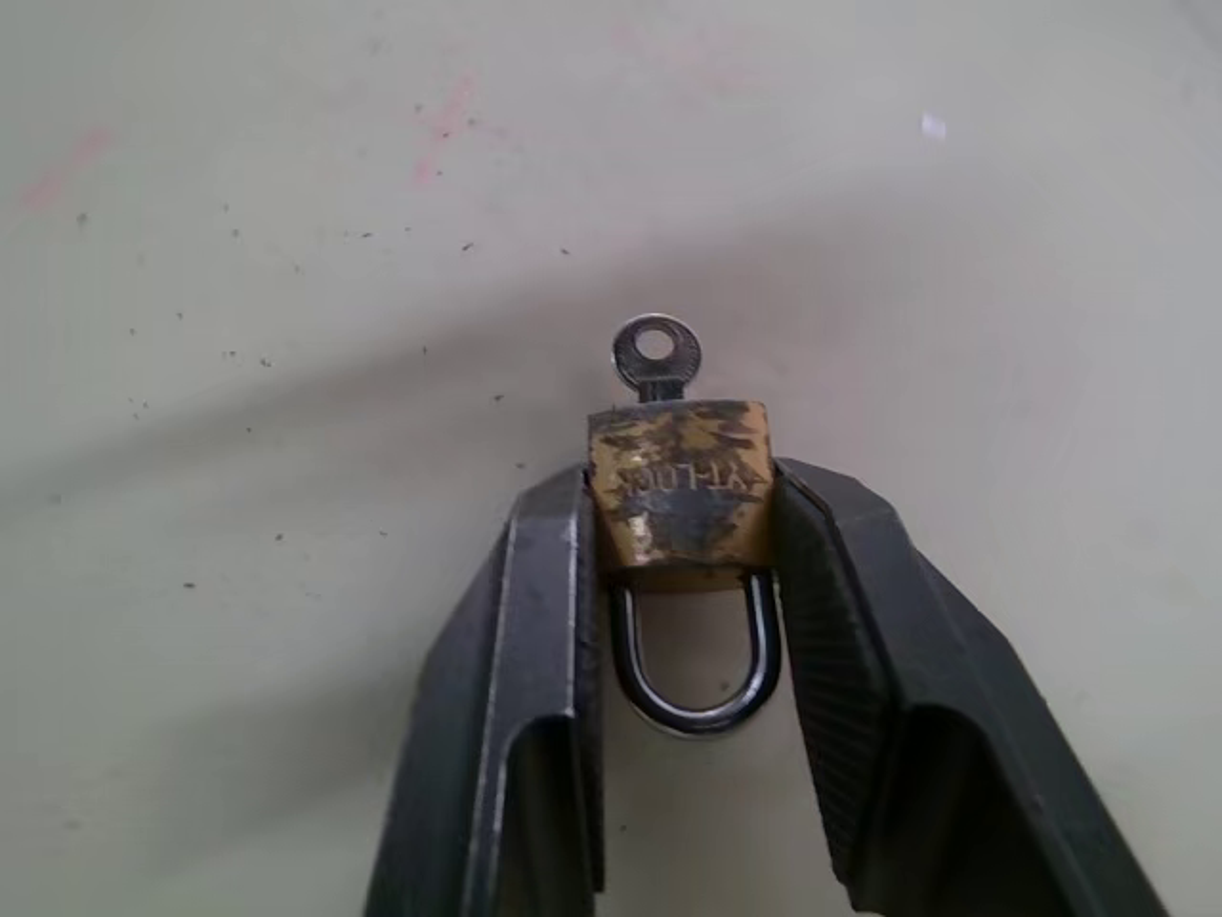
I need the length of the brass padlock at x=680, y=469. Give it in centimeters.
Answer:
5.4 centimeters.
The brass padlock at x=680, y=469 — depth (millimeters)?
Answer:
92 millimeters.
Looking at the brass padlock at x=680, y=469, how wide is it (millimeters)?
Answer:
20 millimeters.
